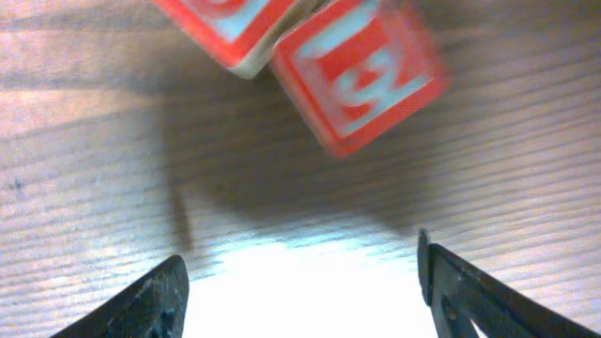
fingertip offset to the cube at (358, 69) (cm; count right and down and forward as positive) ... [1.4, -6.3, -0.1]
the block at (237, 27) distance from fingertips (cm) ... 7.2
